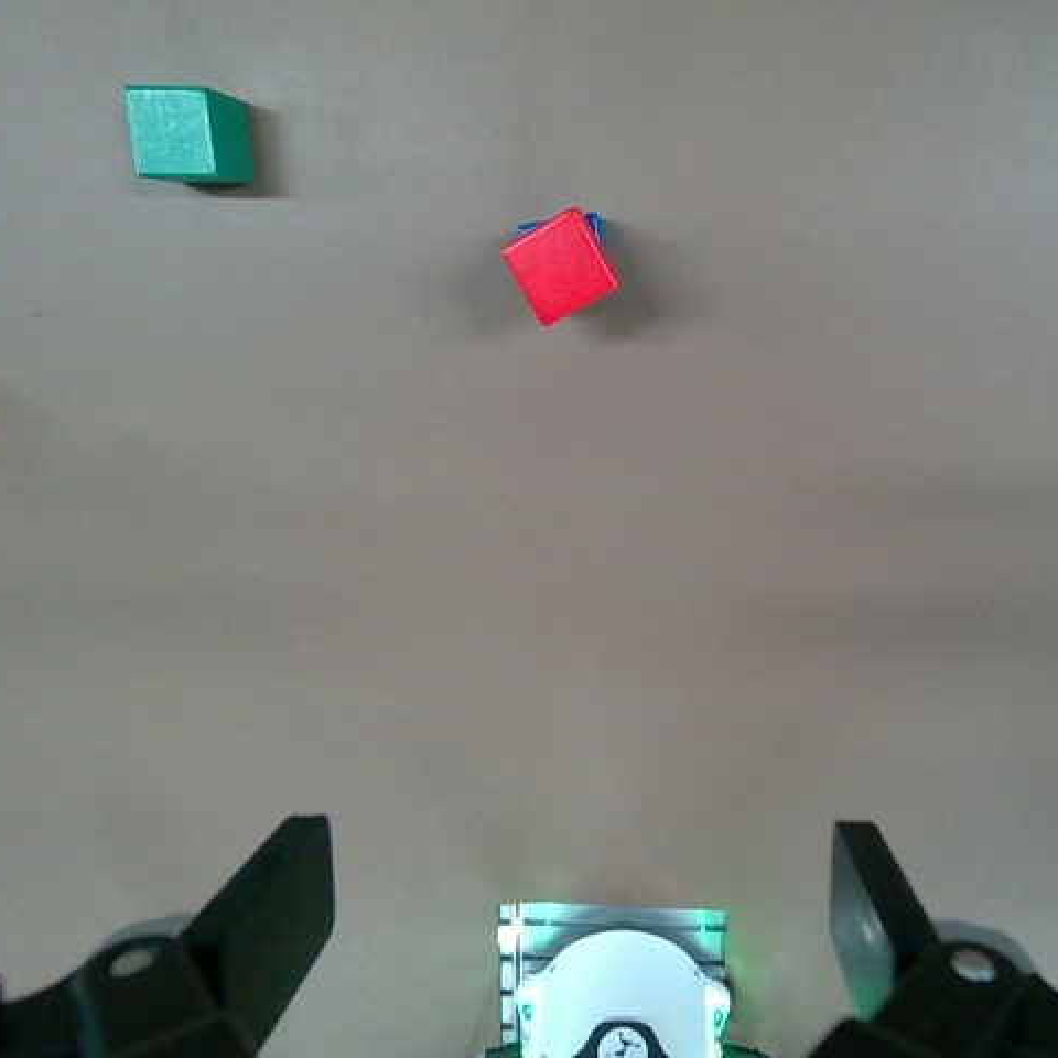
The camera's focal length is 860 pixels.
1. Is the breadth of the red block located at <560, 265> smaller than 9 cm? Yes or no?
Yes.
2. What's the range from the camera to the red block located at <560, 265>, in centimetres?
Approximately 47.9 cm.
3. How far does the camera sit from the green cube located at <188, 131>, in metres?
Roughly 0.495 m from the viewpoint.
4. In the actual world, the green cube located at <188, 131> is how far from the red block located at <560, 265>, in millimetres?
Straight line: 237 mm.
